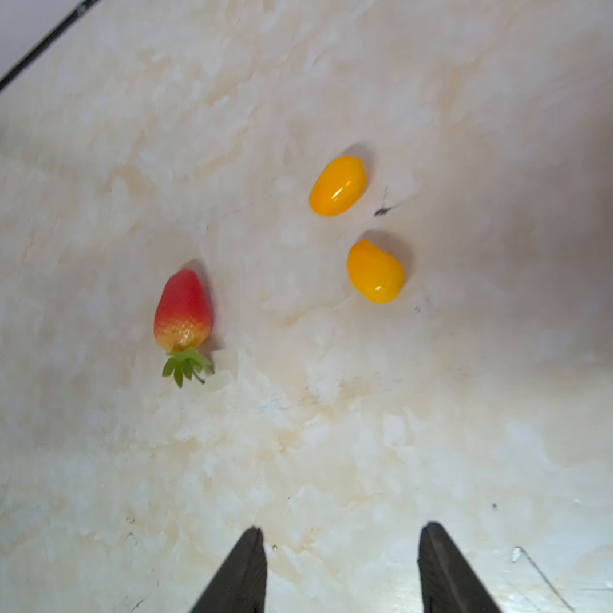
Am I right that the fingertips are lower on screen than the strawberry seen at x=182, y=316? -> Yes.
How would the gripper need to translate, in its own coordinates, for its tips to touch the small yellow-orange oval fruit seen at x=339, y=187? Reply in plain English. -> I'd say 0 cm to the left, 6 cm up and 17 cm forward.
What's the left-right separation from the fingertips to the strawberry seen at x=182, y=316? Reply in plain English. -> It's 11 cm to the left.
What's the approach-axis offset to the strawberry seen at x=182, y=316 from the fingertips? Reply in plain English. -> 18 cm from the fingertips.
